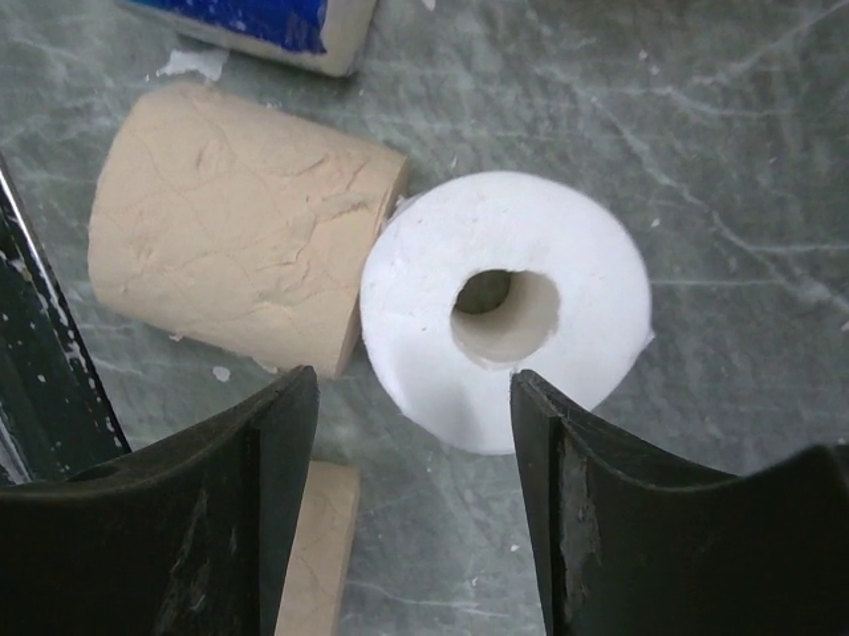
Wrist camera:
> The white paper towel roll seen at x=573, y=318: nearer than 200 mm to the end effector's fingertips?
yes
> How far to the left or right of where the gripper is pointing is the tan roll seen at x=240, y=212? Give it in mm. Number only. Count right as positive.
-72
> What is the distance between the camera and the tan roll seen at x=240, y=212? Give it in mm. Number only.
201
